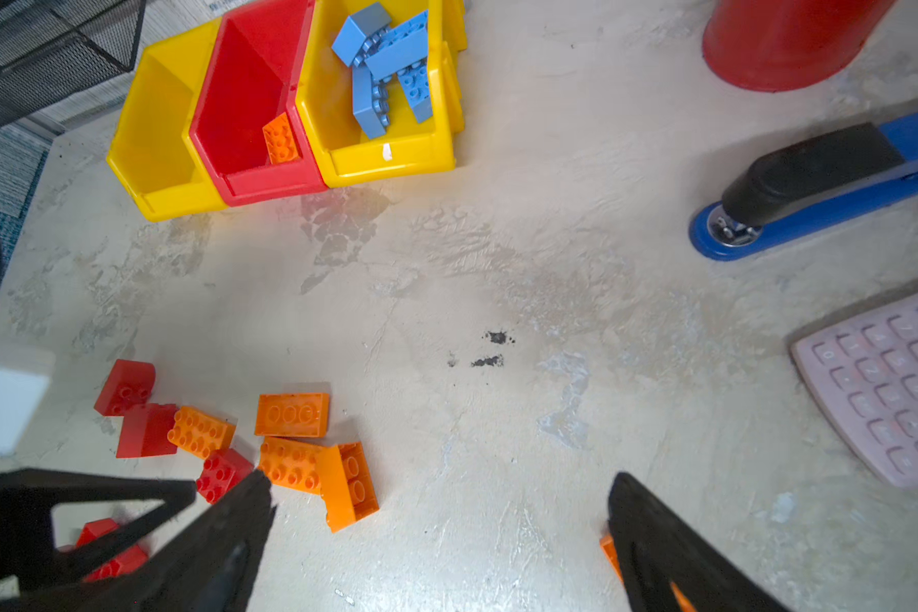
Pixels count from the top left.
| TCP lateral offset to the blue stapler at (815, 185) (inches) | 7.2 to the right |
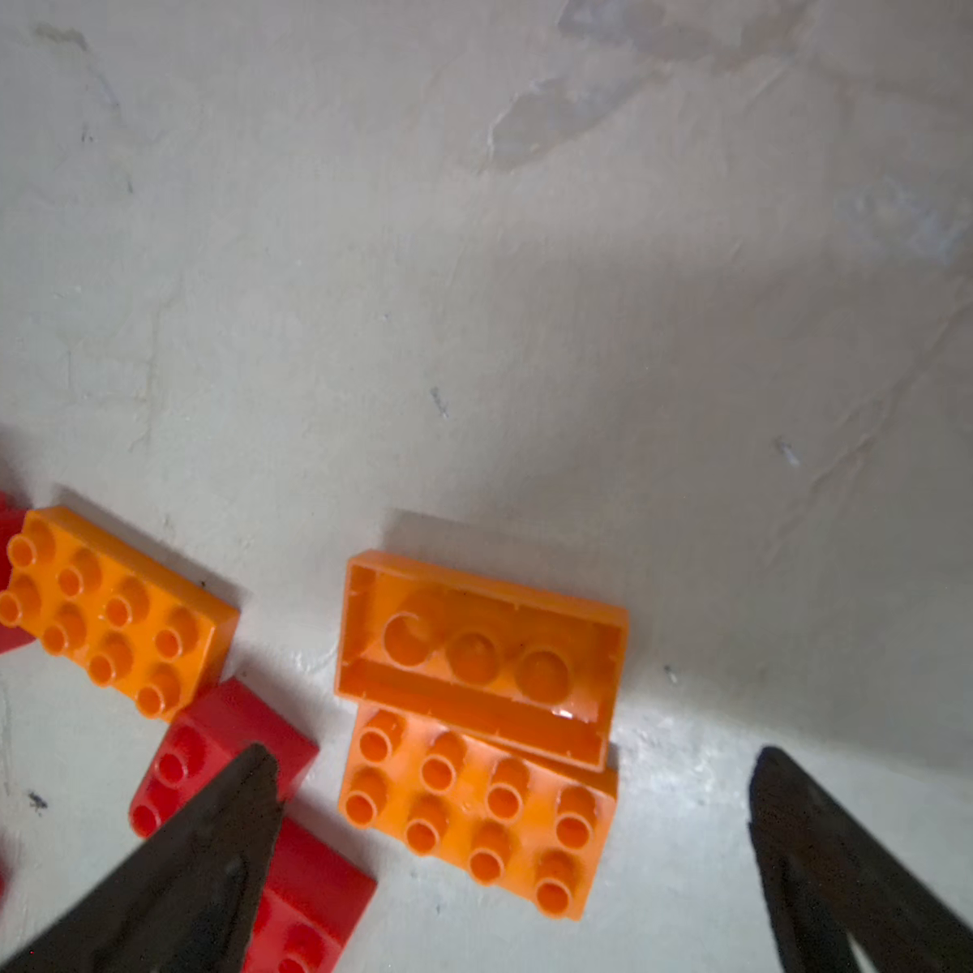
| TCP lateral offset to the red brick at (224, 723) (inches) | 2.8 to the left |
